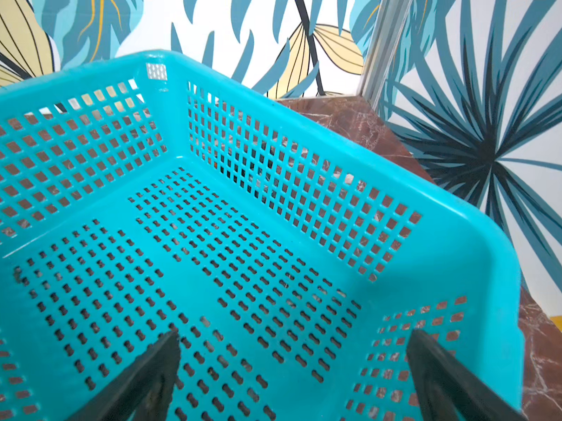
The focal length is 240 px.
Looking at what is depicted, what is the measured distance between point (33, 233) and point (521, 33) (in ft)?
1.691

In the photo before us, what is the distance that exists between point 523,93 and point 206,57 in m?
0.423

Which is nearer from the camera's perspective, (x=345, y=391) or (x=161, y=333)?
(x=345, y=391)

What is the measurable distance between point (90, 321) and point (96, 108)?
174 mm

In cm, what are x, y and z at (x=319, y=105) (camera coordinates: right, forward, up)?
(6.9, 41.8, 17.5)

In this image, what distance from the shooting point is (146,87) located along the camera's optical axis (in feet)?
0.811

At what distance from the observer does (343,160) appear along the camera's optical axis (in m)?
0.175

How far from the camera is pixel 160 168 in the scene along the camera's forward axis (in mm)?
287

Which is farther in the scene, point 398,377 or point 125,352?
point 125,352

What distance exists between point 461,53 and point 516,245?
238 mm

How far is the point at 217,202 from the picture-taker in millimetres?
267

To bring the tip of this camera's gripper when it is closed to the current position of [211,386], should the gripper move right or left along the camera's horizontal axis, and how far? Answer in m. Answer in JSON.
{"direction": "left", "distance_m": 0.053}

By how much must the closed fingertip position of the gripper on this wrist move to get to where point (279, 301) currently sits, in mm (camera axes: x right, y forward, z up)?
(-7, 112, -24)

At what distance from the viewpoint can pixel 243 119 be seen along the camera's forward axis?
22.2 cm

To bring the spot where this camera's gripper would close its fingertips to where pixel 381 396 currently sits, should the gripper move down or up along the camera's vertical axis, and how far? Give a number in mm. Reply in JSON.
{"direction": "down", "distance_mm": 61}

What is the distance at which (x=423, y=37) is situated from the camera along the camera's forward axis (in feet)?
1.153

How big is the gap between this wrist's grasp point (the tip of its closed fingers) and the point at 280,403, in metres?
0.102

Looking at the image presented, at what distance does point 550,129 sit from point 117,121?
17.07 inches

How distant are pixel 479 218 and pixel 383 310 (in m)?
0.099

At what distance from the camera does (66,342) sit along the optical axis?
0.599 ft

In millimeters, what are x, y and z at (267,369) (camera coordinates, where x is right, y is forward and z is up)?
(-9, 176, -109)

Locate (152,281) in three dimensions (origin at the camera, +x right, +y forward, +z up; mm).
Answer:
(-111, 214, -57)

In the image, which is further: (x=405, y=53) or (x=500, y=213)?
(x=405, y=53)

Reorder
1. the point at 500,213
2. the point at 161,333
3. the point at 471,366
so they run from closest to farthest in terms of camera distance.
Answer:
1. the point at 471,366
2. the point at 161,333
3. the point at 500,213

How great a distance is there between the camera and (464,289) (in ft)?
0.441

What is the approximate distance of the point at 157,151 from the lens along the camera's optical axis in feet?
0.919

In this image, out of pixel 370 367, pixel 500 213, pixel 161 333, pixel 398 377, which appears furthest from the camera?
pixel 500 213
